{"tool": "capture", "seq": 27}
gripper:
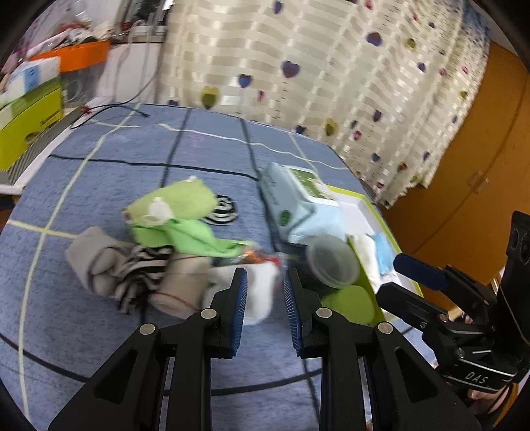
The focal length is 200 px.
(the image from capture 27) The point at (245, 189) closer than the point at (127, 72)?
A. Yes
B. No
A

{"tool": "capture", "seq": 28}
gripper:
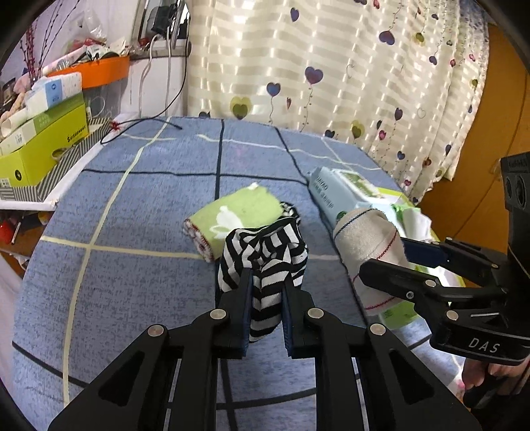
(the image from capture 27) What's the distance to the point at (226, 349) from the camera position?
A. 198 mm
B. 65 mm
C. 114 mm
B

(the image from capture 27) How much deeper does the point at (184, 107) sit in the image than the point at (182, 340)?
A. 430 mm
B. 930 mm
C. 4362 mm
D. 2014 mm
A

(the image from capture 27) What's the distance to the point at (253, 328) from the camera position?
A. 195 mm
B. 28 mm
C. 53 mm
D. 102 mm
A

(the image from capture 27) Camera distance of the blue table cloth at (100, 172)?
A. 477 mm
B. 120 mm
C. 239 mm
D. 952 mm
C

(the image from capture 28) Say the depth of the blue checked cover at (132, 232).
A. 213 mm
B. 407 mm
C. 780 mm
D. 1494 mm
A

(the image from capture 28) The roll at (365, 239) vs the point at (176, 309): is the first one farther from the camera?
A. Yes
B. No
B

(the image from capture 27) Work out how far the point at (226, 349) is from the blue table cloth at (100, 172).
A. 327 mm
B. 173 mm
A

